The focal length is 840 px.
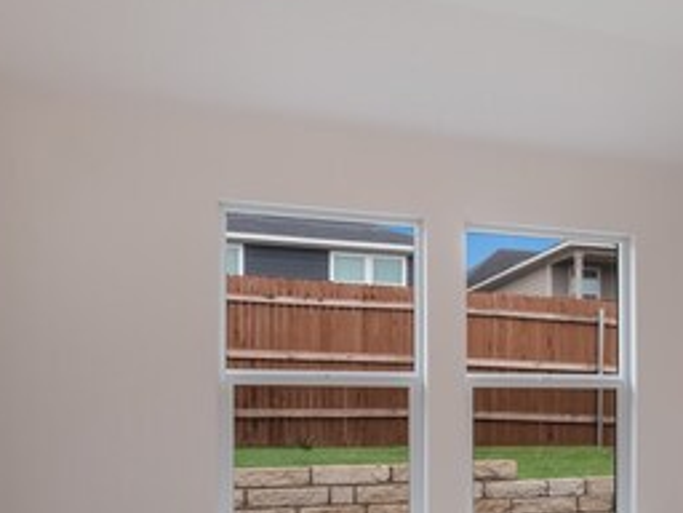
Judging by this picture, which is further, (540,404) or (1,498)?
(540,404)

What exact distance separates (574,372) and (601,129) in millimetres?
1146

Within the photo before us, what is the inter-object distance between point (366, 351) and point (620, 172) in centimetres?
149

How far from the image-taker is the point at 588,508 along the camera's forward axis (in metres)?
3.83

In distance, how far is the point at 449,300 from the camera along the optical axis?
370 centimetres

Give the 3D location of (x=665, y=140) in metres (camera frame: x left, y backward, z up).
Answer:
(-1.53, -3.83, 0.55)

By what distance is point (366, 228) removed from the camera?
3721 mm

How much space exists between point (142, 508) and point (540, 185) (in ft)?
7.14

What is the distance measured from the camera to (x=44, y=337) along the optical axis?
3.31 meters

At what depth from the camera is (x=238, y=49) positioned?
10.7 feet

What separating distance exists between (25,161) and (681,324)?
2.94 metres

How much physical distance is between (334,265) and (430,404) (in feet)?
2.40

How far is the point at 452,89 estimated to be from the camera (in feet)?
11.4

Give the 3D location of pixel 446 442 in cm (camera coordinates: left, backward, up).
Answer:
(-46, -362, -81)

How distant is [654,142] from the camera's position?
3.84 meters

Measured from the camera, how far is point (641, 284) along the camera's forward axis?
3890mm

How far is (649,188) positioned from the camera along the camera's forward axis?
3948mm

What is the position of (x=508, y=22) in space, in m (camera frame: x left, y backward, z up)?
(-0.64, -3.21, 0.89)

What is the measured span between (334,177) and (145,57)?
850 millimetres

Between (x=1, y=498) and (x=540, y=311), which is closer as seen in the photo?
(x=1, y=498)
